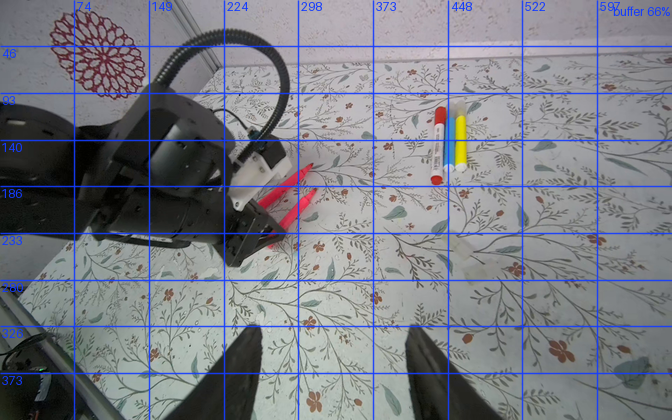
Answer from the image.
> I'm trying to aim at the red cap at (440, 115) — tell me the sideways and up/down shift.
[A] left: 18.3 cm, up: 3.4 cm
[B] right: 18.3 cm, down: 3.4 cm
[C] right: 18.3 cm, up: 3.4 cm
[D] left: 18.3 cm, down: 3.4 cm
[C] right: 18.3 cm, up: 3.4 cm
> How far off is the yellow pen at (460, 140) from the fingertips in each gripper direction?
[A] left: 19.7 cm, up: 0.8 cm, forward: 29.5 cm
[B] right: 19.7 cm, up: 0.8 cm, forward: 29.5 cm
[B] right: 19.7 cm, up: 0.8 cm, forward: 29.5 cm
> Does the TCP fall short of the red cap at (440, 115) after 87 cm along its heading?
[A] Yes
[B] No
[B] No
